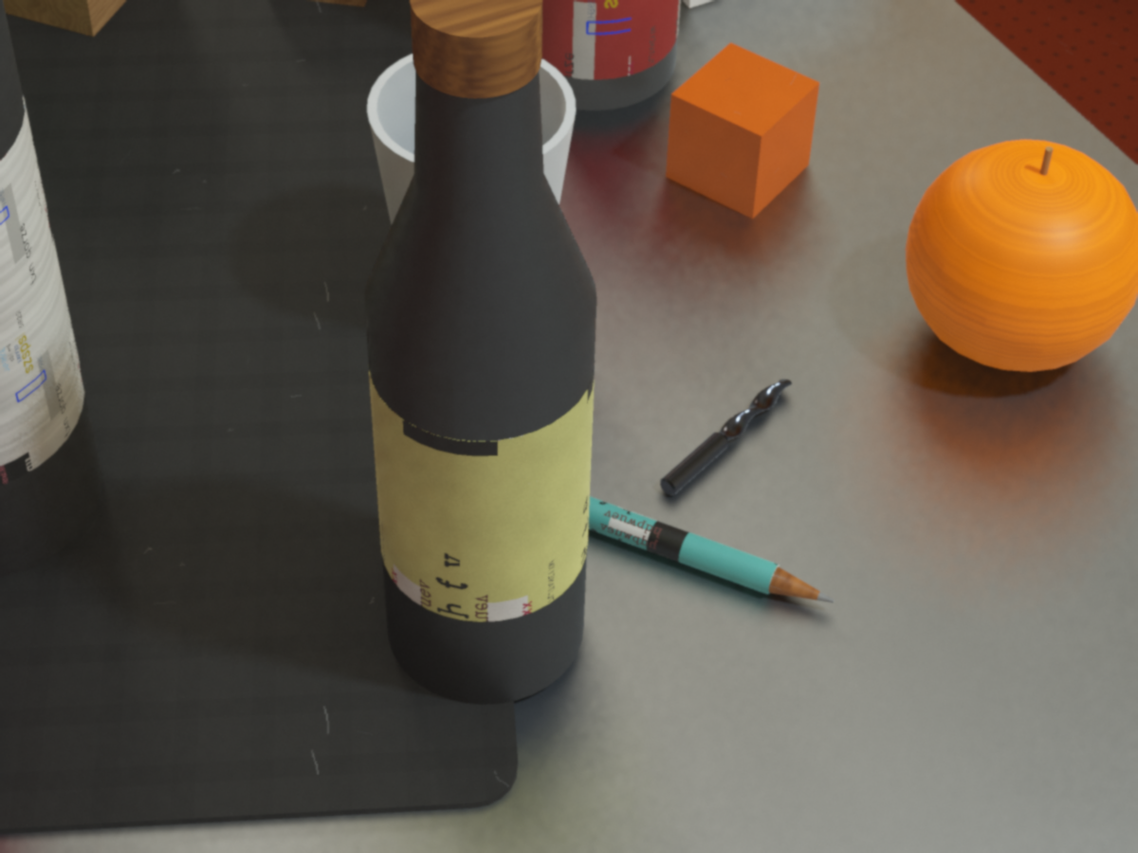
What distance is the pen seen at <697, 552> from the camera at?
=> Approx. 0.667 meters
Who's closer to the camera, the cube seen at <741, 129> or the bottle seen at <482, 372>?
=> The bottle
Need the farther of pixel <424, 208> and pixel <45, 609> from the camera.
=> Pixel <45, 609>
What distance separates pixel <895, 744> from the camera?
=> Approx. 0.629 meters
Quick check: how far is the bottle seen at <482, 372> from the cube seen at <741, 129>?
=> Approx. 0.263 meters
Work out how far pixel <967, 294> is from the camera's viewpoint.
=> Approx. 0.695 meters
